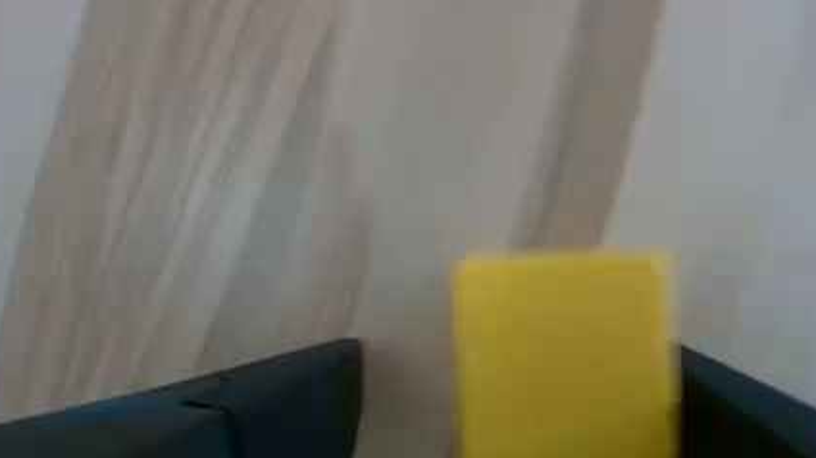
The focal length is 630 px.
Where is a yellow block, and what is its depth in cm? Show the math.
Pixel: (561, 316)
Endpoints: (456, 370), (675, 358)
Size in pixels = √((675 − 456)² + (370 − 358)²) = 219 px
True size ≈ 3.1 cm
Depth = focal length × true size / size in pixels = 630 × 3.1 / 219 = 8.9 cm
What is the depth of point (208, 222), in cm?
11.8
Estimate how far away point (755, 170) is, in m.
0.12
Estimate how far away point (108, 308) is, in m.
0.12
